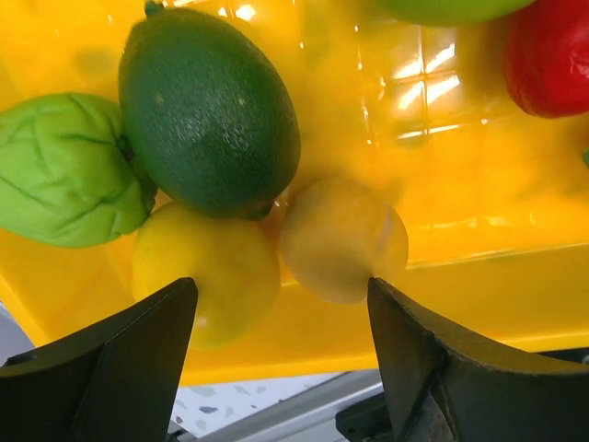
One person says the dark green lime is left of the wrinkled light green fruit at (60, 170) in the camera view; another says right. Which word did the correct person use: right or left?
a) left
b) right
b) right
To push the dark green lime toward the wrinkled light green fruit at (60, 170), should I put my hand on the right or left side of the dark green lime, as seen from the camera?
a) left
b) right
b) right
